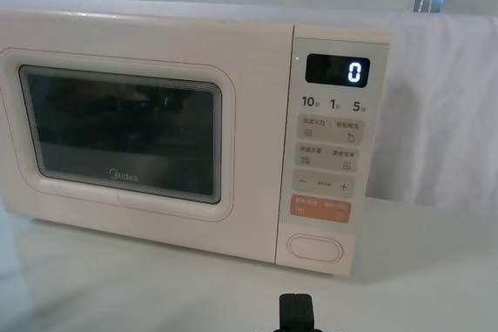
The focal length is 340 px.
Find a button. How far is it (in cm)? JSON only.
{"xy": [315, 248], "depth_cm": 35.8}
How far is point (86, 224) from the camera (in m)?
0.409
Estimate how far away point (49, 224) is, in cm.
43.1
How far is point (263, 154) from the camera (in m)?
0.332
